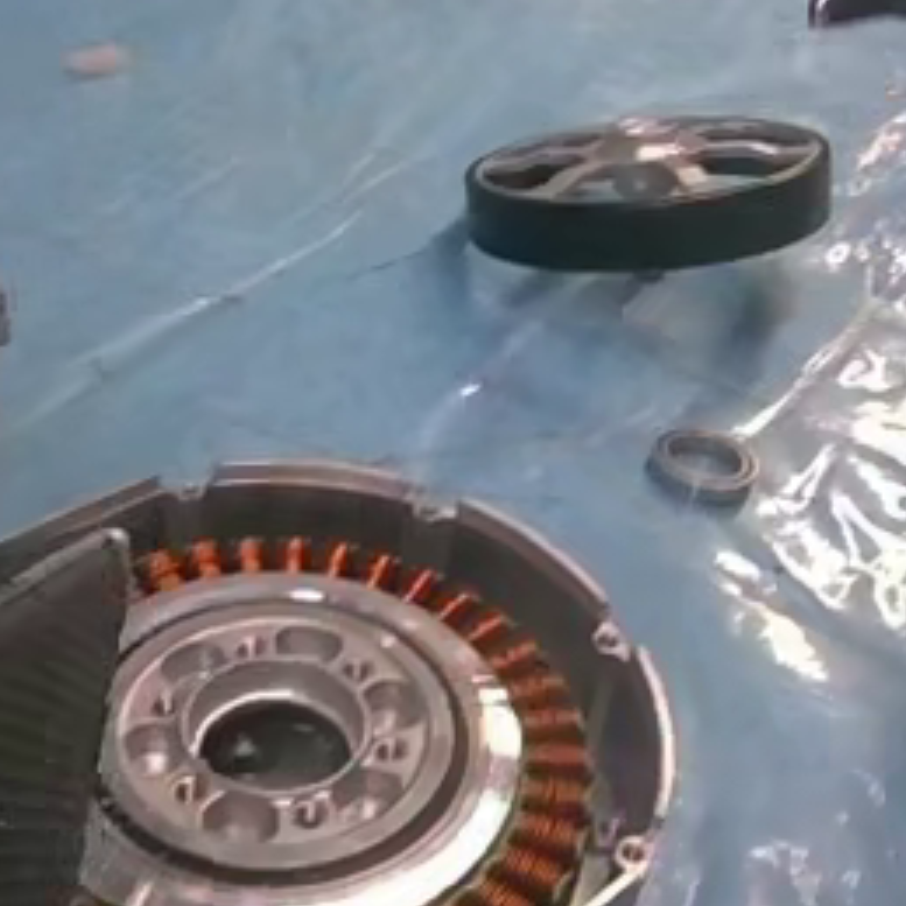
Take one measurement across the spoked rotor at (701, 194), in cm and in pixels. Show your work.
True size ~ 7.9 cm
Edge pixels: (466, 194), (830, 194)
Size in the image = 830 - 466 = 364 px
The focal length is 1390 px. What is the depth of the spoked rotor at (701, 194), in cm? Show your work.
Distance = focal length * true size / size in the image = 1390 * 7.9 / 364 = 30.2 cm
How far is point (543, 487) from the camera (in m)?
0.273
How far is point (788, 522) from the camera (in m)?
0.270
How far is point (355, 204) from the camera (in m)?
0.356
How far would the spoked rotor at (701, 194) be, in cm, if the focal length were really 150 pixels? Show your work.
Distance = focal length * true size / size in the image = 150 * 7.9 / 364 = 3.3 cm
